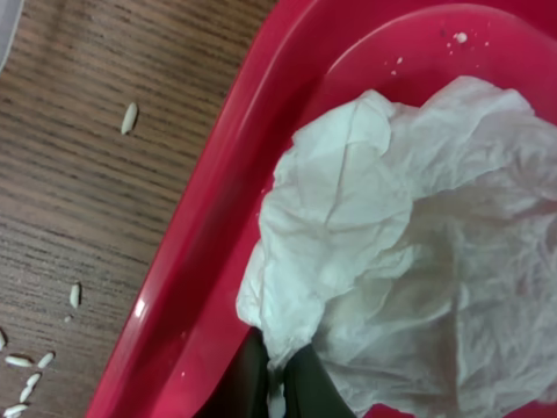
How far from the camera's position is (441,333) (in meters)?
0.089

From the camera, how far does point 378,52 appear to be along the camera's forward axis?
0.265 feet

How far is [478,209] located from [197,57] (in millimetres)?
71

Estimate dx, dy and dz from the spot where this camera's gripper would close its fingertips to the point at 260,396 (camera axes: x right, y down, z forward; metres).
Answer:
(-0.002, -0.002, -0.031)

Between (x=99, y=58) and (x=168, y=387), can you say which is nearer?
(x=99, y=58)

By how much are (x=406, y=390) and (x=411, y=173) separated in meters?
0.054

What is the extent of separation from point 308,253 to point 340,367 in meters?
0.030

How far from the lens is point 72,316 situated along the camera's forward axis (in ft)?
0.321

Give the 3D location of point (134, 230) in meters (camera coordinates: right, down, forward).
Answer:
(-0.035, 0.005, 0.092)

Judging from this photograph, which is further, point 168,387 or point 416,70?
point 168,387

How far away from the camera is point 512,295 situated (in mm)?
88

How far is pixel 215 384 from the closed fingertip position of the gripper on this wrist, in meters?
0.024

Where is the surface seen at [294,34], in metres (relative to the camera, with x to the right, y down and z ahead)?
(0.003, -0.031, 0.066)

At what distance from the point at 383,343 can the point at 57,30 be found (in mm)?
100

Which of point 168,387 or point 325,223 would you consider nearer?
point 325,223

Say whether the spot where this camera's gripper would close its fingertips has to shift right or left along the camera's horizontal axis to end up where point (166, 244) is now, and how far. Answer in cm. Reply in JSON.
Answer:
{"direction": "left", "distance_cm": 2.2}

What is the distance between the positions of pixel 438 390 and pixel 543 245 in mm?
43

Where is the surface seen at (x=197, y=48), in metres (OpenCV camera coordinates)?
(-0.017, -0.035, 0.081)

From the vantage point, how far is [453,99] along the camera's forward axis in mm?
80

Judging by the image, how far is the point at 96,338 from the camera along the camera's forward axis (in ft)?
0.328

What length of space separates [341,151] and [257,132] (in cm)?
1.8

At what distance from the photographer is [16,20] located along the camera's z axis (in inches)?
3.02

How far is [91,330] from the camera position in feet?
0.326

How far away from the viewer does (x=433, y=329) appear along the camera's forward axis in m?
0.089
